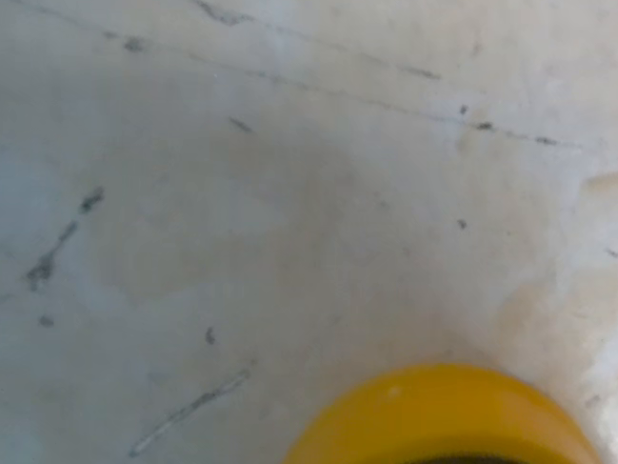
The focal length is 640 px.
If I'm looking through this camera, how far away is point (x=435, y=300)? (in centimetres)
Around 9 centimetres
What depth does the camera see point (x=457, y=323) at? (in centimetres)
Around 9 centimetres
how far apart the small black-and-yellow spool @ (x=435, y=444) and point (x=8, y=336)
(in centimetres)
Around 6 centimetres
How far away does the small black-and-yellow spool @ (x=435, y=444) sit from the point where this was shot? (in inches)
Around 3 inches
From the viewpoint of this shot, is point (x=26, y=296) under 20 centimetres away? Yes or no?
Yes
